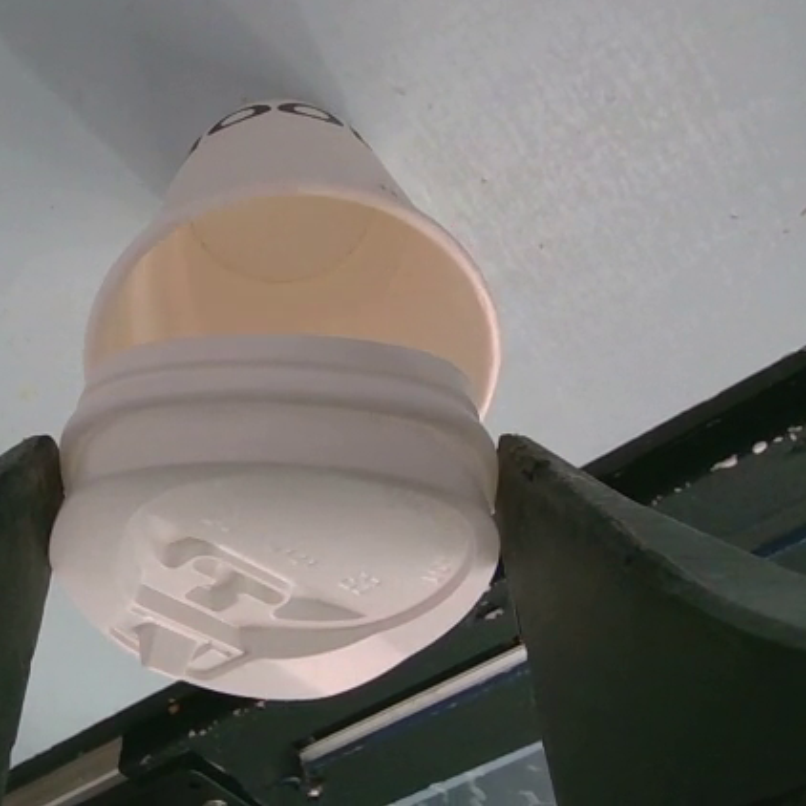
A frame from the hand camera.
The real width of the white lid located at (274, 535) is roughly 7 cm.
